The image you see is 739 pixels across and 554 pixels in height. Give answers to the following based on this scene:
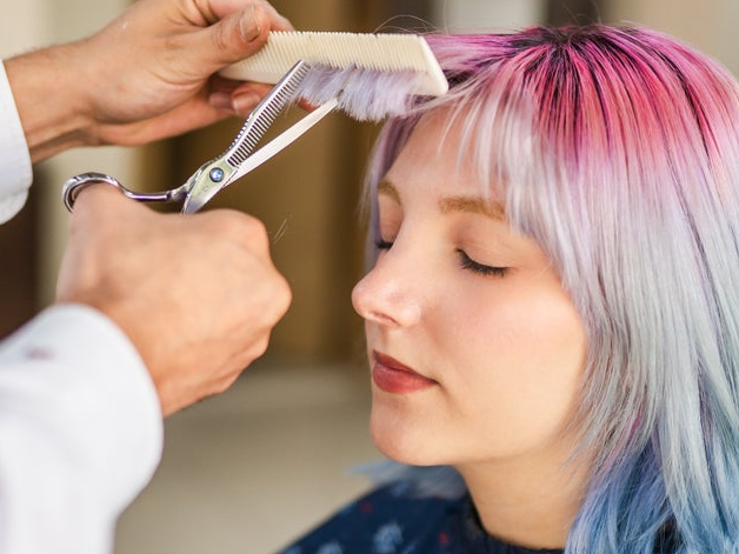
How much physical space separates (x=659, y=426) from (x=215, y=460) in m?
2.99

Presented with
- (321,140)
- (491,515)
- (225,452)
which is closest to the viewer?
(491,515)

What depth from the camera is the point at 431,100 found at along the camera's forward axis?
107 cm

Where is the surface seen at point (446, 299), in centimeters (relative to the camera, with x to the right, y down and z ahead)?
(7, 2, 106)

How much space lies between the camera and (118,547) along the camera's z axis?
10.4ft

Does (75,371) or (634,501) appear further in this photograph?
(634,501)

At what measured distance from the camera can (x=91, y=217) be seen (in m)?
0.75

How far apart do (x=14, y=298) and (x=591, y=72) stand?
243cm

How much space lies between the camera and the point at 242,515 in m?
3.48

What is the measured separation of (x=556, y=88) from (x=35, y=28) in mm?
3036

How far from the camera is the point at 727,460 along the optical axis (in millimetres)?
1096

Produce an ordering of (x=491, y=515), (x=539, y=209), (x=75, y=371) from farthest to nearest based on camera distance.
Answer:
(x=491, y=515) → (x=539, y=209) → (x=75, y=371)

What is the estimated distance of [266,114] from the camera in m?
1.01

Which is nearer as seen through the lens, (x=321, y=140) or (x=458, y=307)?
(x=458, y=307)

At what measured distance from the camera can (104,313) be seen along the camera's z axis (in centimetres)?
66

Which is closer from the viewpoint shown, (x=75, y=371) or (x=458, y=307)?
(x=75, y=371)

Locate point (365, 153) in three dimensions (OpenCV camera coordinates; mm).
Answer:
(-20, -499, 4910)

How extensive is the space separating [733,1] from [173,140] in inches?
113

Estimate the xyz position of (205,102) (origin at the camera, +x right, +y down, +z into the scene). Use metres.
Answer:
(-0.16, -0.17, 1.18)

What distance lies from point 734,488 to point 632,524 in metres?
0.10

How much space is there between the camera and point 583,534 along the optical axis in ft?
3.55

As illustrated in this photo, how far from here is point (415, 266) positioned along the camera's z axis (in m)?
1.07

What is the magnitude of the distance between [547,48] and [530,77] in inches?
1.8
